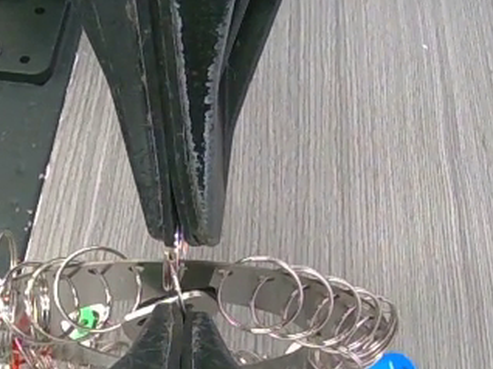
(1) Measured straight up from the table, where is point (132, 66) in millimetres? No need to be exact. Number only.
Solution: 195
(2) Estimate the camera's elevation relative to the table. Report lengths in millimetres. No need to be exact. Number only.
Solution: 281
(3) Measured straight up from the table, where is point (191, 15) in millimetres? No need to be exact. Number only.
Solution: 204
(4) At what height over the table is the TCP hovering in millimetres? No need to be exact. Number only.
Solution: 139
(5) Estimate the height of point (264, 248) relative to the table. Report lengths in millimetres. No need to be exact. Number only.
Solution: 0
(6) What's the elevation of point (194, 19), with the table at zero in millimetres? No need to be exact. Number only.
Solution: 203
